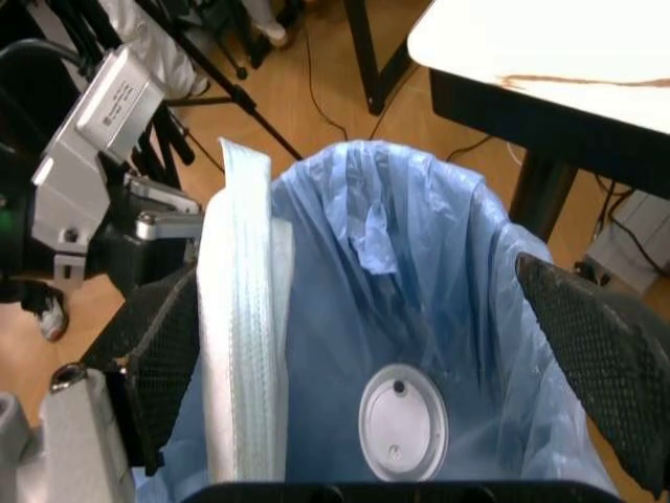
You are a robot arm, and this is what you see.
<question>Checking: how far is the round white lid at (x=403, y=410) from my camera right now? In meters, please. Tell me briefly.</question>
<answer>In this image, the depth of the round white lid at (x=403, y=410) is roughly 0.313 m.</answer>
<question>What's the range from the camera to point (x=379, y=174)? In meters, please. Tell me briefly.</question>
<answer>Seen from the camera, point (x=379, y=174) lies at a depth of 0.225 m.</answer>
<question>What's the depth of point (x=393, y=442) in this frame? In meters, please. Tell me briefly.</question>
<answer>Relative to the camera, point (x=393, y=442) sits at a depth of 0.308 m.</answer>
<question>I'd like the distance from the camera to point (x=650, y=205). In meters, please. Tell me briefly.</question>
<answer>Seen from the camera, point (x=650, y=205) lies at a depth of 0.847 m.</answer>
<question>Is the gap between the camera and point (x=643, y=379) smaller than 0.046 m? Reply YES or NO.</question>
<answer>NO</answer>
